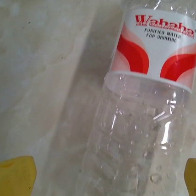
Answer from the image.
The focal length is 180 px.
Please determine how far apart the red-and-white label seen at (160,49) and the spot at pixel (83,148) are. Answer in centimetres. 10.6 cm
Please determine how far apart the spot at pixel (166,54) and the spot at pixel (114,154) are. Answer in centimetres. 9.5 cm
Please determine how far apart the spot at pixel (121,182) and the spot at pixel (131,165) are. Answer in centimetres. 1.6 cm
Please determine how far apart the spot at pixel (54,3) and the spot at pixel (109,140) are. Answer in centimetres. 16.0 cm
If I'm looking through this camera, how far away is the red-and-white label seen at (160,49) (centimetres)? 10.9 cm
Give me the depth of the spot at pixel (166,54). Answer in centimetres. 10.8 cm
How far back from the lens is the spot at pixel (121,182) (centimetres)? 15.2 cm
